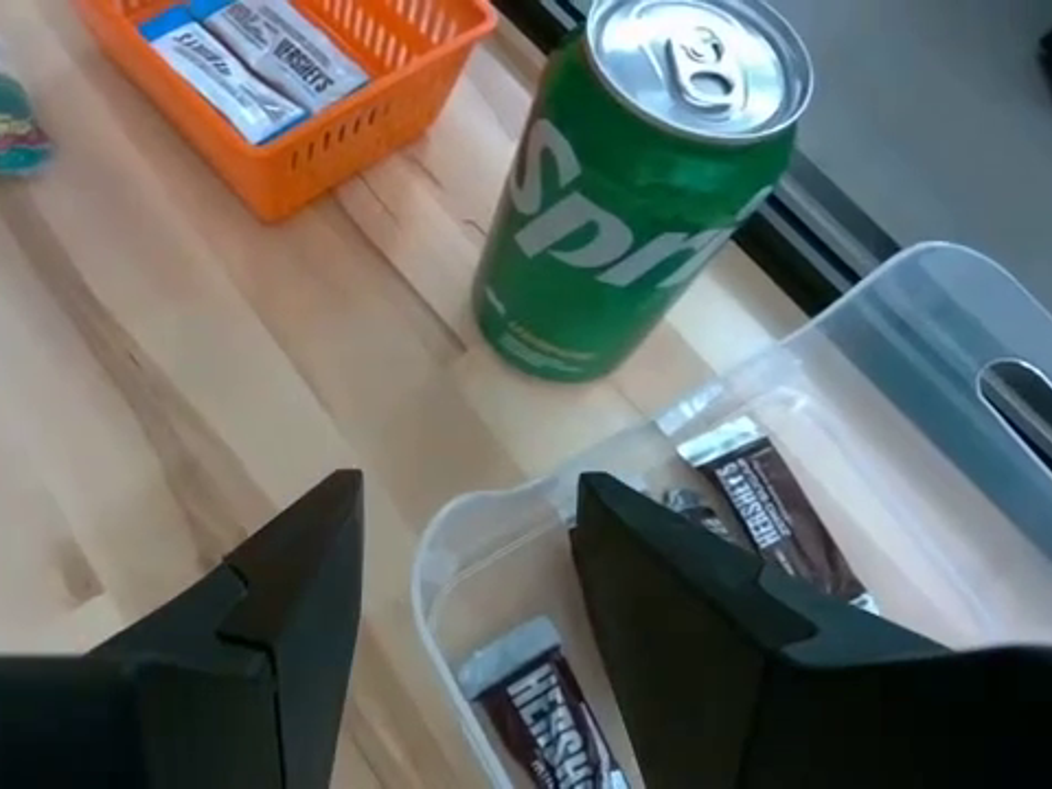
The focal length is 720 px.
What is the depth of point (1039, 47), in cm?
170.4
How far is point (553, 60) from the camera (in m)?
0.175
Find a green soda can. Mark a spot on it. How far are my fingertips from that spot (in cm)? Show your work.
Where the fingertips would meet: pixel (490, 514), depth ≈ 10.9 cm
Green soda can: pixel (654, 152), depth ≈ 15.8 cm
Forward = object depth − fingertip depth = 15.8 − 10.9 = 4.9 cm
Right of the fingertips ≈ 4.1 cm
Down from the fingertips ≈ -7.2 cm
Straight-line distance = √(forward² + right² + down²) = √(4.9² + 4.1² + (-7.2)²) = 9.6 cm
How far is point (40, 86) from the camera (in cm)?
29.3
